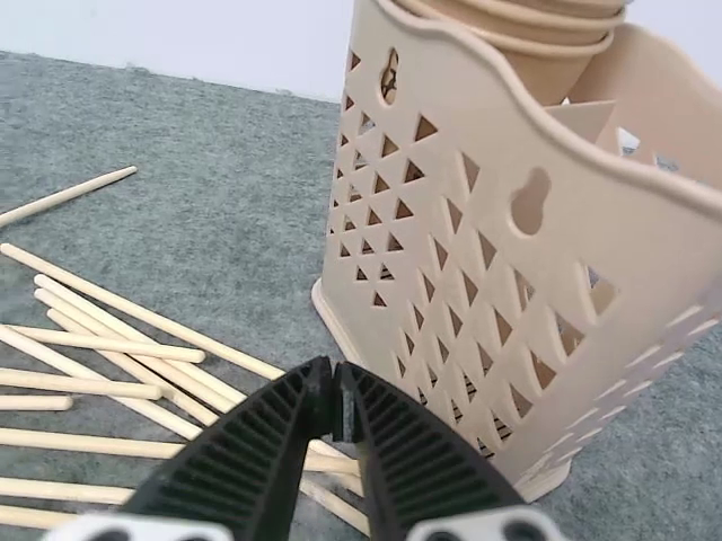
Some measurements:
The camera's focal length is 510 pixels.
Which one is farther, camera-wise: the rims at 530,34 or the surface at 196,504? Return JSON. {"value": "rims at 530,34"}
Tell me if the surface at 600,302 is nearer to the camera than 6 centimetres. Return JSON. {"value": false}
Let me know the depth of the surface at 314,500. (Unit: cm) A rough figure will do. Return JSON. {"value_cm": 19}
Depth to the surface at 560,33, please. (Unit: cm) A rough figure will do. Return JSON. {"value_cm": 14}
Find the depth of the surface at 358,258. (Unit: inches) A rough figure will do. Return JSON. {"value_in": 8}
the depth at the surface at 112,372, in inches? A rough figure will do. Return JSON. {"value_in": 8}
